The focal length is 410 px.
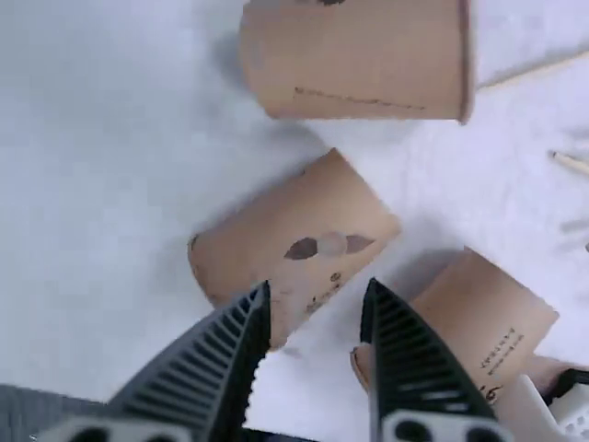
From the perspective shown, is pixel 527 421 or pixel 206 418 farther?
pixel 527 421

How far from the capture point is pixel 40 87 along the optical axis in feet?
0.76

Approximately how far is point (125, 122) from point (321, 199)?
124 millimetres

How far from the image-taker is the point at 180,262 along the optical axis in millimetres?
255

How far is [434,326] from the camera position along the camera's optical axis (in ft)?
0.63

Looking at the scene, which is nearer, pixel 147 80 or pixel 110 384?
pixel 147 80

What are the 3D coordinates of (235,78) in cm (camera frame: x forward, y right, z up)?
(22.0, -3.2, 7.5)

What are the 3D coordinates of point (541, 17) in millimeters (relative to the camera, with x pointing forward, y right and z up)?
(197, 117, 97)

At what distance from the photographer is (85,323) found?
0.903ft

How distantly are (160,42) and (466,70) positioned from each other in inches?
6.13

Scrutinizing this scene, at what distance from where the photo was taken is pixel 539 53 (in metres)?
0.20

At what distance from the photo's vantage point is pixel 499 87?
20.7 centimetres

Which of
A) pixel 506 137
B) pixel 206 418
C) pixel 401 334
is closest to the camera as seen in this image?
pixel 206 418

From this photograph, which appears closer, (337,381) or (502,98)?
(502,98)

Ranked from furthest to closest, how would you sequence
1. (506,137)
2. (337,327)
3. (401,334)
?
(337,327) > (506,137) > (401,334)

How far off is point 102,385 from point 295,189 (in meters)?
0.21

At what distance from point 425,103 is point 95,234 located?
0.673ft

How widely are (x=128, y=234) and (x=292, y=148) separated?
11.3 centimetres

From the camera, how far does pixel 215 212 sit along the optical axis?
0.797 ft

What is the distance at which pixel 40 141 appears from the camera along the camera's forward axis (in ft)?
0.79

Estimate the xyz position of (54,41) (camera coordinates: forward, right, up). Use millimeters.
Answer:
(223, -129, 96)

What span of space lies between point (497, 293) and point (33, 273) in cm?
27.1

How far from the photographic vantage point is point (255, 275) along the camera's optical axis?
0.19m
